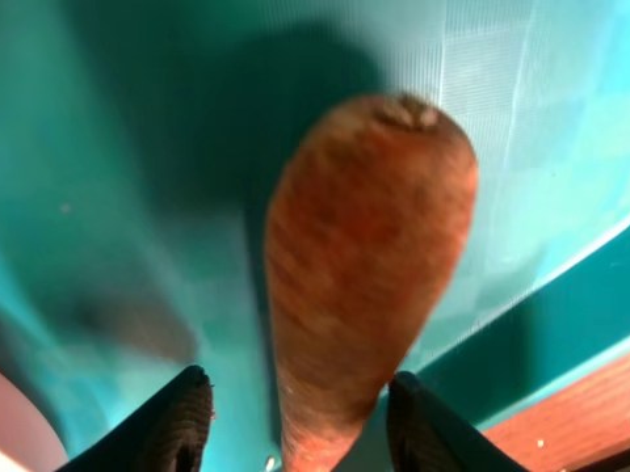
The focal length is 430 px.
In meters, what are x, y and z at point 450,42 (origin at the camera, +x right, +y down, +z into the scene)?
(0.020, -0.028, 0.062)

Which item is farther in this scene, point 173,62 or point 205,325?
point 205,325

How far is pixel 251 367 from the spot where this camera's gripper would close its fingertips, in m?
0.01

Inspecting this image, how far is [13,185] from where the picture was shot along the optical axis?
65 mm

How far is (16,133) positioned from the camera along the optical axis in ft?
0.20

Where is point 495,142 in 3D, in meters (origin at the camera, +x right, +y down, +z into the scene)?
(0.031, -0.016, 0.074)

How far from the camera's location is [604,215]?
87 millimetres

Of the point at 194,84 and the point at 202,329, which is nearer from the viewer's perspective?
the point at 194,84

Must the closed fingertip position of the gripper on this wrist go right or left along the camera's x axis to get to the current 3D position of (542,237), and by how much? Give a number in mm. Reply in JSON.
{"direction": "right", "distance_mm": 51}

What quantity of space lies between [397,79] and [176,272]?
52 millimetres

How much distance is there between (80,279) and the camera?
7.9cm

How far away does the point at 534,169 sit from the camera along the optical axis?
0.258ft

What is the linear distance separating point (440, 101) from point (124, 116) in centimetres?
4.8

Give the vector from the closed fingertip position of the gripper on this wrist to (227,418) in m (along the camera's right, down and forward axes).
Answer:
(-0.020, 0.017, 0.022)

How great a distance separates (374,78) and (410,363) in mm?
77

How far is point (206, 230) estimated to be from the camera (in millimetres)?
76

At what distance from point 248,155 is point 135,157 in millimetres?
18

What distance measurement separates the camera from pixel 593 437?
0.16m

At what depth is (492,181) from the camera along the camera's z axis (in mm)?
79

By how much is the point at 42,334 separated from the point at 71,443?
4.5 centimetres

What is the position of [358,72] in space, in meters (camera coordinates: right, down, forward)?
(0.006, -0.024, 0.063)

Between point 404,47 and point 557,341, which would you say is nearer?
point 404,47

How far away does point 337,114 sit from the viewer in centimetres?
6.4

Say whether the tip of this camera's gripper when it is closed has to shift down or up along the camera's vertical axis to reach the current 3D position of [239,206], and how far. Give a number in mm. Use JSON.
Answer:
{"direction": "up", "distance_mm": 39}
